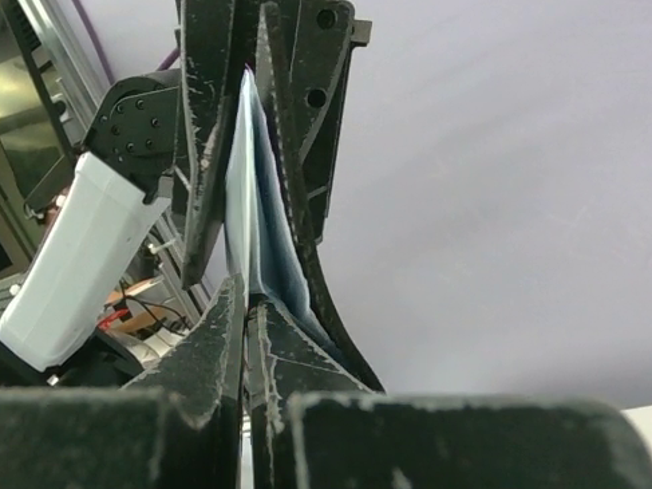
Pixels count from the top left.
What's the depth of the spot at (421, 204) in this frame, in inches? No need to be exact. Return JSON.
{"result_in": 26}
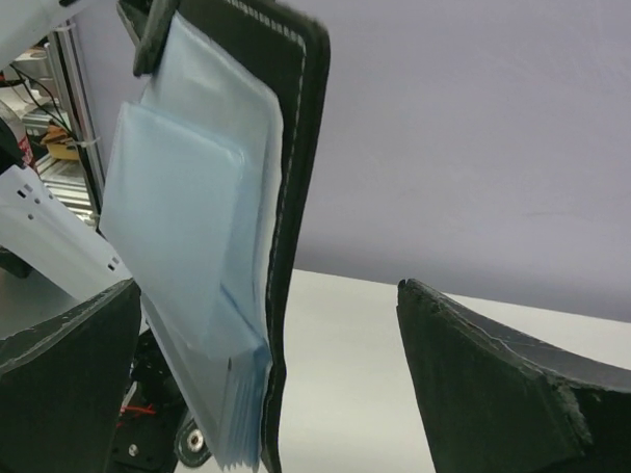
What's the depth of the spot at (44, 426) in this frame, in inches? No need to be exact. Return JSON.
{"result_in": 3}
